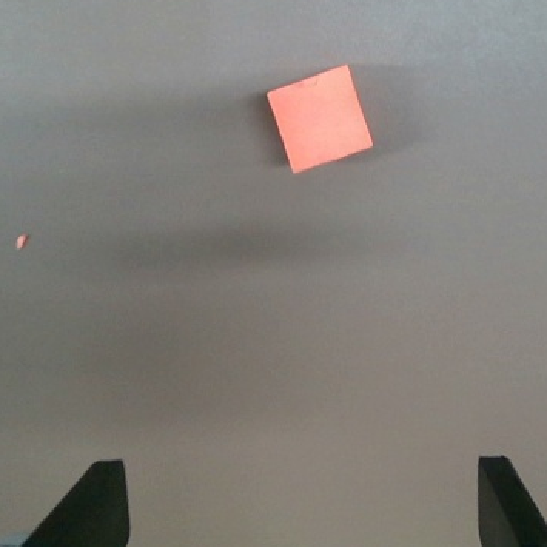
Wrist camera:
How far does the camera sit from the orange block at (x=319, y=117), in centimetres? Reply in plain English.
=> The distance from the camera to the orange block at (x=319, y=117) is 44.0 cm.
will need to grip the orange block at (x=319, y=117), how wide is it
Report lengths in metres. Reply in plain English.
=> The estimated width of the orange block at (x=319, y=117) is 0.062 m.
